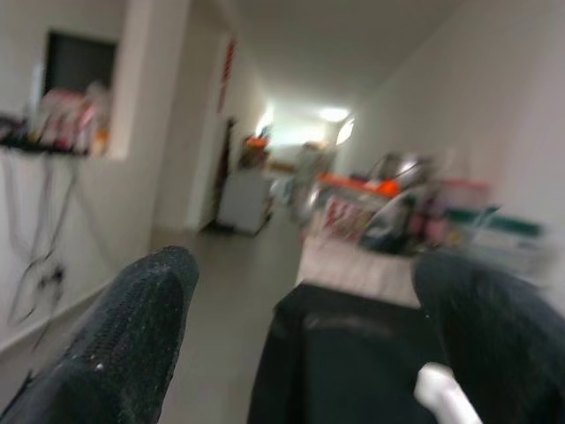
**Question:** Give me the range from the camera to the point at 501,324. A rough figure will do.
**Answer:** Its depth is about 7 cm.

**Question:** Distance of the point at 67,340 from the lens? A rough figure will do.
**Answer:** Around 6 cm.

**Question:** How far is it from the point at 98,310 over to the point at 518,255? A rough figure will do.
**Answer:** Straight line: 99 cm.

